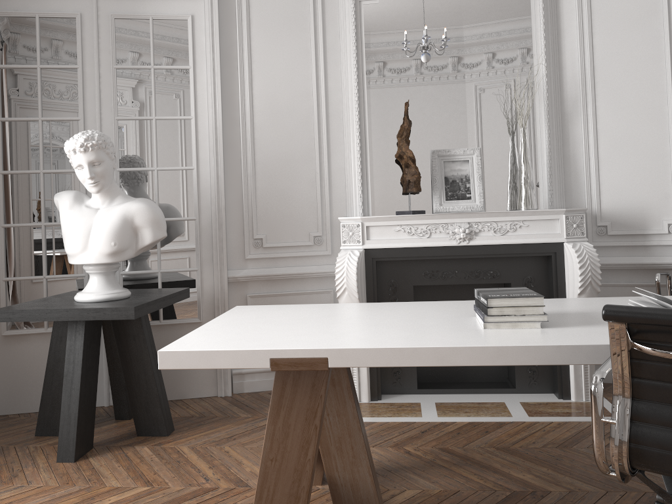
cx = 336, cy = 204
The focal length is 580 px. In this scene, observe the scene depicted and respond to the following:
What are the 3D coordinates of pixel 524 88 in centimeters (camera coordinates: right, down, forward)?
(126, -78, 388)

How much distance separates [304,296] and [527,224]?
1536mm

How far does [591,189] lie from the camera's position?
3828 millimetres

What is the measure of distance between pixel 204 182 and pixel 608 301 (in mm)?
2514

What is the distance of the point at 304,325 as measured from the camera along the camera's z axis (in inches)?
84.3

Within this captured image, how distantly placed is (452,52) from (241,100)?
1.47 metres

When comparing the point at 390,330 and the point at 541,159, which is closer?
the point at 390,330

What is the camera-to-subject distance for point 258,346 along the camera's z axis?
182 centimetres

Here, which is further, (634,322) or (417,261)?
(417,261)

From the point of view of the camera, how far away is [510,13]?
3902 millimetres

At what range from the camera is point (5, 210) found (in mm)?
3625

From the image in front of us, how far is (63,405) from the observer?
2.89 meters

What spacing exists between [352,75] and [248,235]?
1.31 m

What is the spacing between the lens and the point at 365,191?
3973mm

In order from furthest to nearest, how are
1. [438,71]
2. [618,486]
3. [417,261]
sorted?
[438,71]
[417,261]
[618,486]

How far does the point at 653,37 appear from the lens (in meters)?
3.70

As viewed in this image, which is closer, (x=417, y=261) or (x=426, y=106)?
(x=417, y=261)

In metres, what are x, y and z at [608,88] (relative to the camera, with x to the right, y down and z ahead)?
(1.78, -0.76, 3.79)

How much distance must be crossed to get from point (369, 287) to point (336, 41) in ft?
5.69

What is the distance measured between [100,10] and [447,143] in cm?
244

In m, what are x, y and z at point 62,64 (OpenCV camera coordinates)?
(-1.75, -0.90, 3.71)

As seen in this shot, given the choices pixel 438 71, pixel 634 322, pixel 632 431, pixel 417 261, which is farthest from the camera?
pixel 438 71

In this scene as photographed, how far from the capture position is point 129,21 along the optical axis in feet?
12.4
